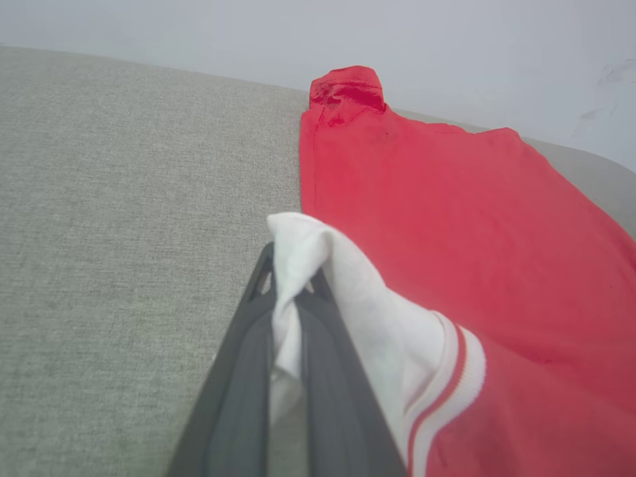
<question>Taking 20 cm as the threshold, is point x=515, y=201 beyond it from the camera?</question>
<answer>yes</answer>
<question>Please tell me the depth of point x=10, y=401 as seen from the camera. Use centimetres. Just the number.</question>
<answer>11.7</answer>
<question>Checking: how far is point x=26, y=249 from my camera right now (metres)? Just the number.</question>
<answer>0.154</answer>
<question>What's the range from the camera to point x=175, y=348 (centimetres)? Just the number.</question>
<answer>14.7</answer>
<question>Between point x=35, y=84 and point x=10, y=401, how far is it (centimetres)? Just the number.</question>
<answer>27.4</answer>
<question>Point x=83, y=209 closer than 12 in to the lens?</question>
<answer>yes</answer>
